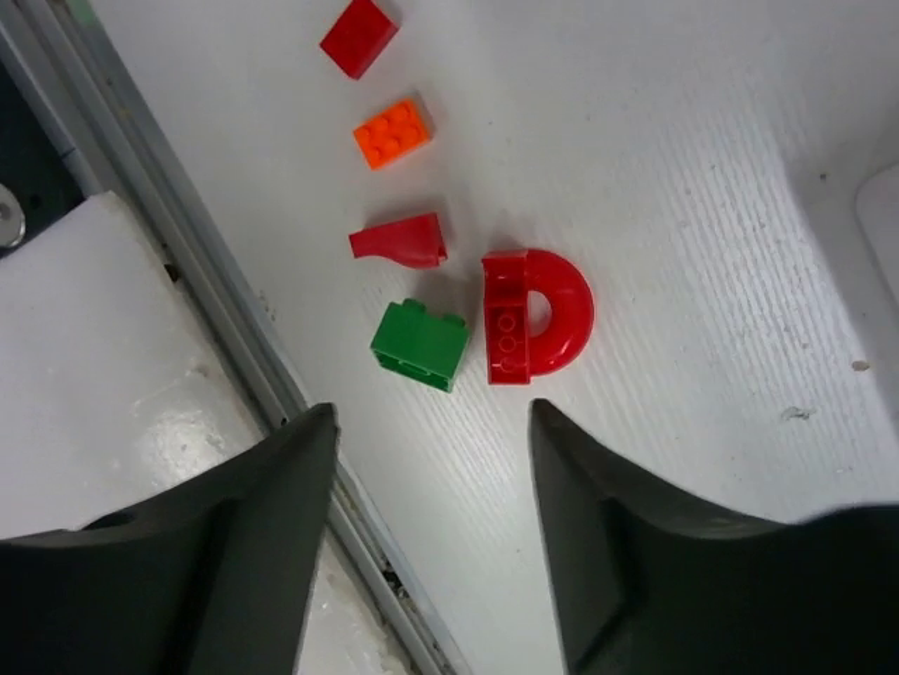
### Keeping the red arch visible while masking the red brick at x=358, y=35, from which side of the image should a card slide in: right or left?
Left

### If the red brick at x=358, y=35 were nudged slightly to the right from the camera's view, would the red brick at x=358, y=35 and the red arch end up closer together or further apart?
Closer together

